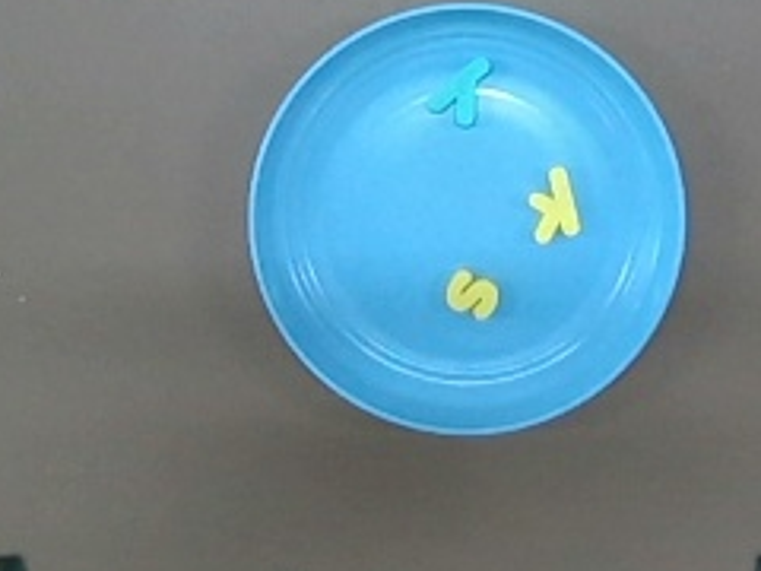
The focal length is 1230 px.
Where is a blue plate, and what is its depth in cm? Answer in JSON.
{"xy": [467, 182], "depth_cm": 57.5}
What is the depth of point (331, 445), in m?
0.59
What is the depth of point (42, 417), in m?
0.59
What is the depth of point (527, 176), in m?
0.57
